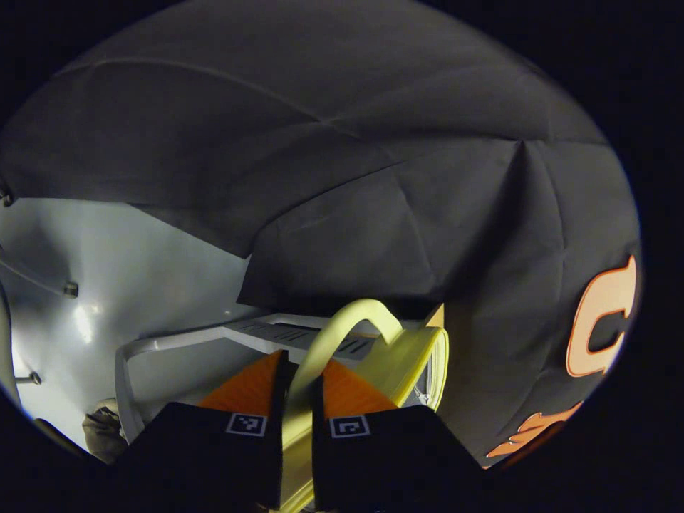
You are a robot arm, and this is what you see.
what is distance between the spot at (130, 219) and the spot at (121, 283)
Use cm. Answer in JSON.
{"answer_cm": 23.5}
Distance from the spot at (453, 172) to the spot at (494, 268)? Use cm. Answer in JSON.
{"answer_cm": 22.2}
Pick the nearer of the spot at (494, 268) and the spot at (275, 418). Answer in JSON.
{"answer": "spot at (275, 418)"}
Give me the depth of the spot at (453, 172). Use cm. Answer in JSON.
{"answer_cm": 39.0}
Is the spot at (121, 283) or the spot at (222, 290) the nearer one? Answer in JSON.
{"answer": "spot at (121, 283)"}
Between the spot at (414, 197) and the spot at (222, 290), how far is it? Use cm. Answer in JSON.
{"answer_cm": 73.5}
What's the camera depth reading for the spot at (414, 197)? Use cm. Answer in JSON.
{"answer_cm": 46.3}
